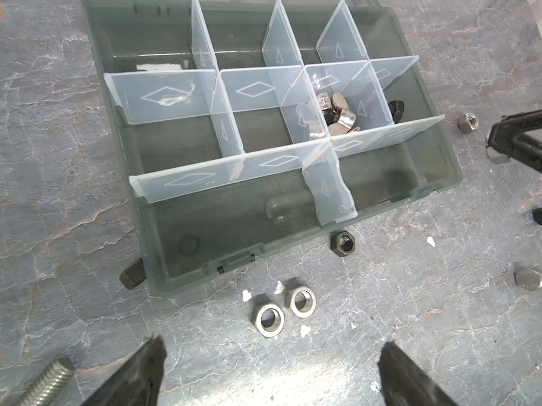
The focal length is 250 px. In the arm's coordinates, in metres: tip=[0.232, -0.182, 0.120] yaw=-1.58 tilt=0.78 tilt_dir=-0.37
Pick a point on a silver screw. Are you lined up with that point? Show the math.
Silver screw: pixel (41, 393)
Where the gripper would land if it went straight down: (221, 315)
Offset right in the image: about -0.106 m
Offset up in the image: about -0.034 m
Image right, in the arm's axes = (cos(yaw), sin(yaw)) = (cos(-1.58), sin(-1.58)) = (-0.009, -1.000)
Image up, in the arm's axes = (-sin(yaw), cos(yaw)) = (1.000, -0.009)
Move = offset right * image right + offset up * image up = -0.106 * (-0.009, -1.000) + (-0.034) * (1.000, -0.009) = (-0.033, 0.106) m
Goal = tip + move = (0.232, -0.182) + (-0.033, 0.106) = (0.199, -0.076) m
Distance to move = sqrt((-0.033)^2 + 0.106^2) = 0.111 m
Lined up (within 0.02 m)? 0.111 >= 0.02, so no
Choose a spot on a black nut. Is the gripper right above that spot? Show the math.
Black nut: pixel (342, 238)
Where the gripper would land if it went straight down: (221, 315)
Offset right in the image: about 0.113 m
Offset up in the image: about 0.062 m
Image right, in the arm's axes = (cos(yaw), sin(yaw)) = (cos(-1.58), sin(-1.58)) = (-0.009, -1.000)
Image up, in the arm's axes = (-sin(yaw), cos(yaw)) = (1.000, -0.009)
Move = offset right * image right + offset up * image up = 0.113 * (-0.009, -1.000) + 0.062 * (1.000, -0.009) = (0.061, -0.114) m
Goal = tip + move = (0.232, -0.182) + (0.061, -0.114) = (0.293, -0.296) m
Distance to move = sqrt(0.061^2 + (-0.114)^2) = 0.129 m
Lined up (within 0.02 m)? 0.129 >= 0.02, so no
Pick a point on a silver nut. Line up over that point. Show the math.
Silver nut: pixel (302, 291)
Where the gripper would land if it went straight down: (221, 315)
Offset right in the image: about 0.066 m
Offset up in the image: about 0.017 m
Image right, in the arm's axes = (cos(yaw), sin(yaw)) = (cos(-1.58), sin(-1.58)) = (-0.009, -1.000)
Image up, in the arm's axes = (-sin(yaw), cos(yaw)) = (1.000, -0.009)
Move = offset right * image right + offset up * image up = 0.066 * (-0.009, -1.000) + 0.017 * (1.000, -0.009) = (0.016, -0.066) m
Goal = tip + move = (0.232, -0.182) + (0.016, -0.066) = (0.248, -0.248) m
Distance to move = sqrt(0.016^2 + (-0.066)^2) = 0.068 m
Lined up before moving (within 0.02 m)? 0.068 >= 0.02, so no
